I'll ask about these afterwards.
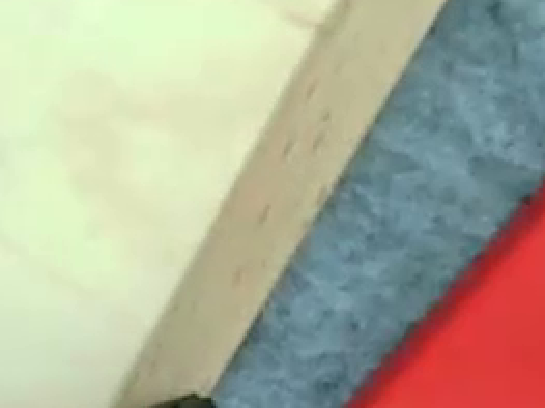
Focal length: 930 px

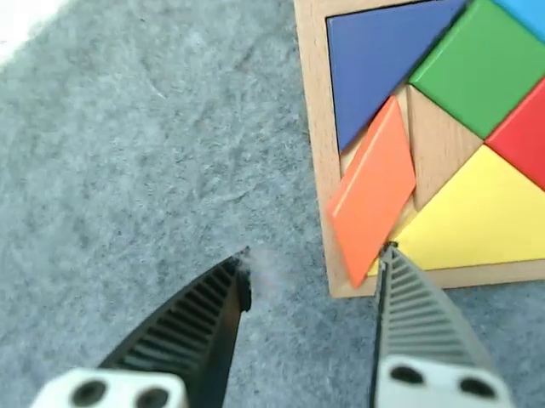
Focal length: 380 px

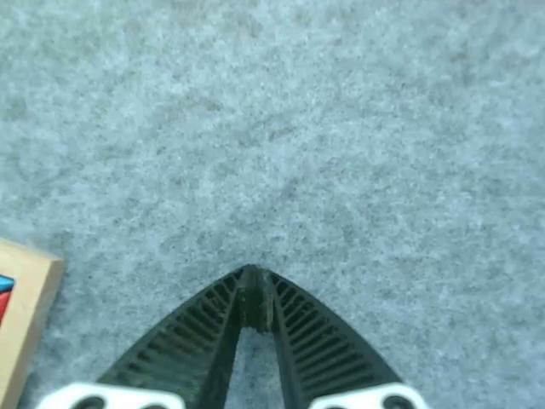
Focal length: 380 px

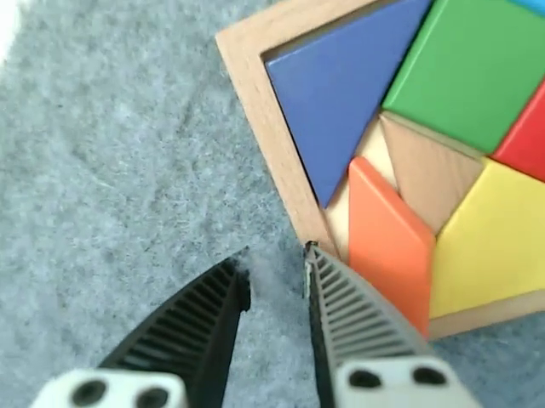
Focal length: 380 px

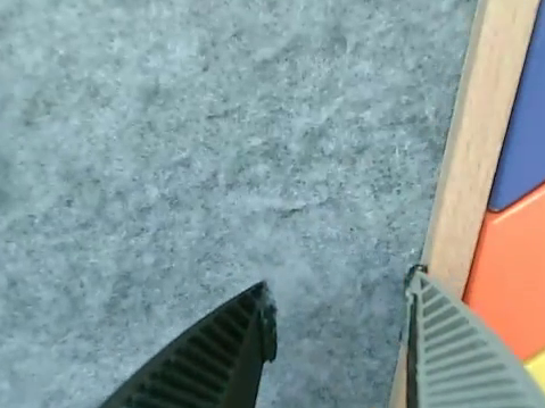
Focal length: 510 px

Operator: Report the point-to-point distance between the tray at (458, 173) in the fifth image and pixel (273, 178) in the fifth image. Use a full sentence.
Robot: The real-world distance between the tray at (458, 173) in the fifth image and pixel (273, 178) in the fifth image is approximately 4.4 cm.
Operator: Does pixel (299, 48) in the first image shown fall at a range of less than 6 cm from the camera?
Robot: No
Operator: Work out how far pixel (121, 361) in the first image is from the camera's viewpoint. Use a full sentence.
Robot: In camera coordinates, pixel (121, 361) in the first image has a depth of 11.3 cm.
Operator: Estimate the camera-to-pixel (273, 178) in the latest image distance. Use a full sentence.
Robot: Pixel (273, 178) in the latest image lies at roughly 12.6 cm from the camera.
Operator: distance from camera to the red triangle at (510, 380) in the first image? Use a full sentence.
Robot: Along the camera's viewing axis, the red triangle at (510, 380) in the first image is 11.1 cm out.
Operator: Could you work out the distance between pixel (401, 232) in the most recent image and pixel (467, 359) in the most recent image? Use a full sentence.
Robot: Pixel (401, 232) in the most recent image and pixel (467, 359) in the most recent image are 4.1 cm apart.
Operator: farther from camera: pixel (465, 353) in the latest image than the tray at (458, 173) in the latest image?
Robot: No
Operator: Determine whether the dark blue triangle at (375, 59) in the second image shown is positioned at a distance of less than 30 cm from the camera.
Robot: Yes
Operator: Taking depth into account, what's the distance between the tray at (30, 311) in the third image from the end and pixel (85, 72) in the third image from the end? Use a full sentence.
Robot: The vector from the tray at (30, 311) in the third image from the end to pixel (85, 72) in the third image from the end has a length of 8.4 cm.
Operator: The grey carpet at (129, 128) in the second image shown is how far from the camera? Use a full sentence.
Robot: The grey carpet at (129, 128) in the second image shown has a depth from the camera of 15.8 cm.
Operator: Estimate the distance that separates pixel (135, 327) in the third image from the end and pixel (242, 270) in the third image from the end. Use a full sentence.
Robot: The 3D distance between pixel (135, 327) in the third image from the end and pixel (242, 270) in the third image from the end comes to 4.1 cm.
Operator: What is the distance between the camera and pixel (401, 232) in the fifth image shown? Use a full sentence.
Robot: The z-distance from the camera to pixel (401, 232) in the fifth image shown is 12.6 cm.
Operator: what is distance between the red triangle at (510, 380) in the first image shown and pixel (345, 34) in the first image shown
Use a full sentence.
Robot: The estimated distance from pixel (345, 34) in the first image shown to the red triangle at (510, 380) in the first image shown is 4.5 cm.
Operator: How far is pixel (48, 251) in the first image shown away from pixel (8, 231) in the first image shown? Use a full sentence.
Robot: The distance from pixel (48, 251) in the first image shown to pixel (8, 231) in the first image shown is 0.5 cm.
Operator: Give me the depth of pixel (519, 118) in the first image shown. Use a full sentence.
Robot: In camera coordinates, pixel (519, 118) in the first image shown has a depth of 10.7 cm.
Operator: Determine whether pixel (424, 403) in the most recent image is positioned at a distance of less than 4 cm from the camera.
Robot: No
